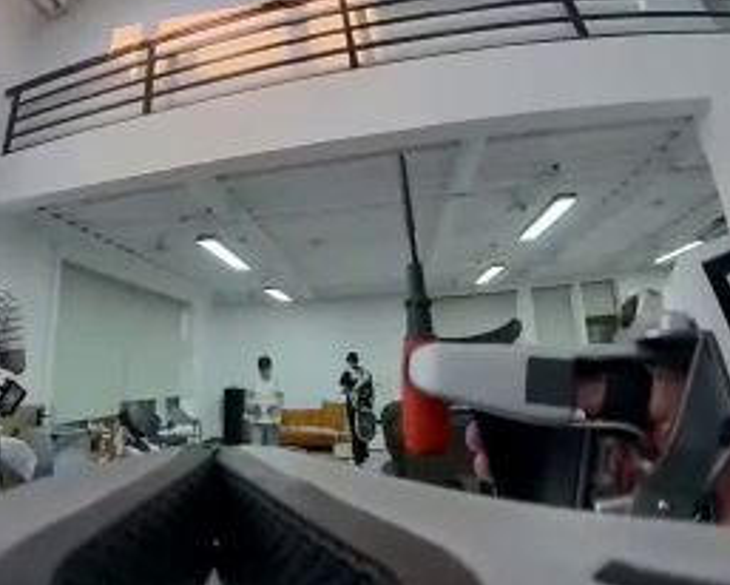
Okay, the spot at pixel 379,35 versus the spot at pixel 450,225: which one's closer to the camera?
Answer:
spot at pixel 379,35
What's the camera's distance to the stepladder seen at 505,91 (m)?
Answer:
stepladder not found
